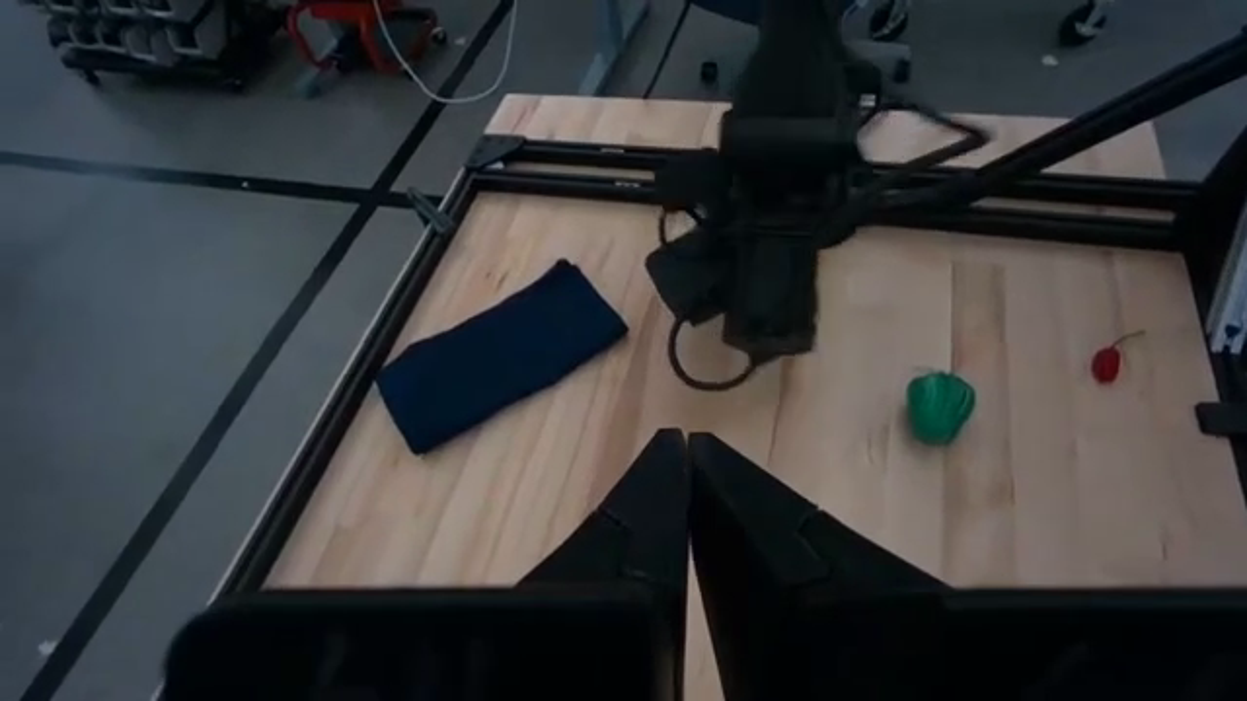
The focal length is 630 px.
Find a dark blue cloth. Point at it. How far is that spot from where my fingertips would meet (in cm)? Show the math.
Where the fingertips would meet: pixel (686, 467), depth ≈ 11.0 cm
Dark blue cloth: pixel (474, 368), depth ≈ 59.8 cm
Forward = object depth - fingertip depth = 59.8 - 11.0 = 48.8 cm
Right of the fingertips ≈ -15.5 cm
Down from the fingertips ≈ -0.8 cm
Total distance = √(forward² + right² + down²) = √(48.8² + (-15.5)² + (-0.8)²) = 51.2 cm
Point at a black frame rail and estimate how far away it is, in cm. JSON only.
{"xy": [1179, 221], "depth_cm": 57.5}
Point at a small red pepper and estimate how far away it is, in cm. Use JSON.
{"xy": [1105, 361], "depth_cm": 52.2}
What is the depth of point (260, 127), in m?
2.531
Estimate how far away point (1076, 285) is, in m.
0.580
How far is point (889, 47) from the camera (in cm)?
207.4
